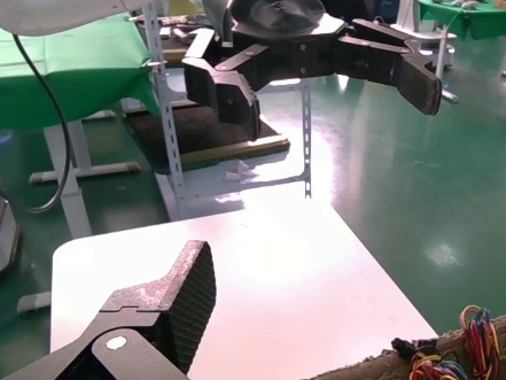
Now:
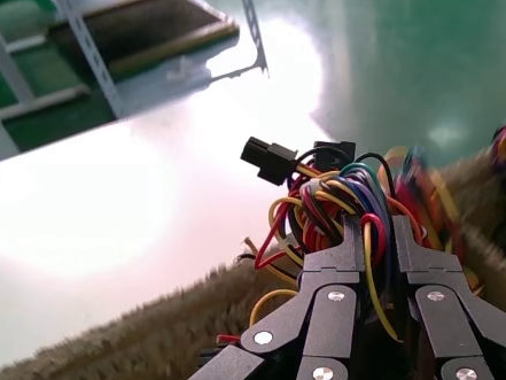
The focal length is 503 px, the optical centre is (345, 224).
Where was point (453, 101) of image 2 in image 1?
[461, 231]
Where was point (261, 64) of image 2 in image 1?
[305, 178]
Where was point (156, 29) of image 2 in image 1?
[219, 131]
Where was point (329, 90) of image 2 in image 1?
[353, 202]
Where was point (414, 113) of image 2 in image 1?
[426, 235]
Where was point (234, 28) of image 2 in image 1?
[286, 142]
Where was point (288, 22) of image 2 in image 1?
[324, 138]
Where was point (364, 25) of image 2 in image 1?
[388, 150]
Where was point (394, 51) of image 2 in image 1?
[413, 177]
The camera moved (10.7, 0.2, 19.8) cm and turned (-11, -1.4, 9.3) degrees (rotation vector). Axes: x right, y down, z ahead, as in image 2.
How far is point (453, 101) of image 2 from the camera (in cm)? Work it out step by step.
Same point in image 1: (461, 231)
Lens distortion: small
Corrected for the turn = (461, 231) rotated by (11, 1.4, -9.3) degrees = (468, 113)
Shift in x = 468 − 453 = 15 px
Pixels from centre = 468 − 345 = 123 px
Depth = (focal length × move right − pixels from centre × move ahead) / shift = (503 × 10.7 − 123 × 19.8) / 15 = (5382.1 − 2435.4) / 15 = 2946.7 / 15 = 196.4 cm
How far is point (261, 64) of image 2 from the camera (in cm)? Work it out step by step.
Same point in image 1: (305, 178)
Lens distortion: small
Corrected for the turn = (305, 178) rotated by (11, 1.4, -9.3) degrees = (301, 85)
Shift in x = 301 − 261 = 40 px
Pixels from centre = 301 − 345 = -44 px
Depth = (focal length × move right − pixels from centre × move ahead) / shift = (503 × 10.7 − (-44) × 19.8) / 40 = (5382.1 − (-871.2)) / 40 = 6253.3 / 40 = 156.3 cm
